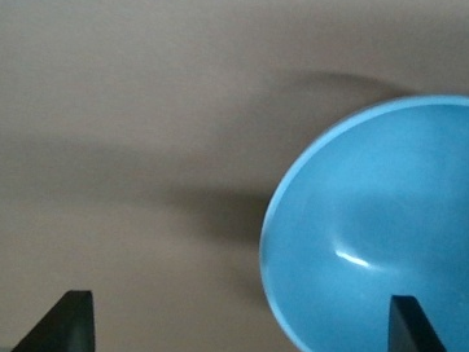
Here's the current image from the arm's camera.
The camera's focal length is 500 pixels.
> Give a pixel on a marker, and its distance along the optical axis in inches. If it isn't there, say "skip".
skip
> Find a blue bowl. Give the pixel, then the depth in inches. If it isn't there, say "skip".
column 434, row 236, 10 inches
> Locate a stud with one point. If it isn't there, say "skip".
skip
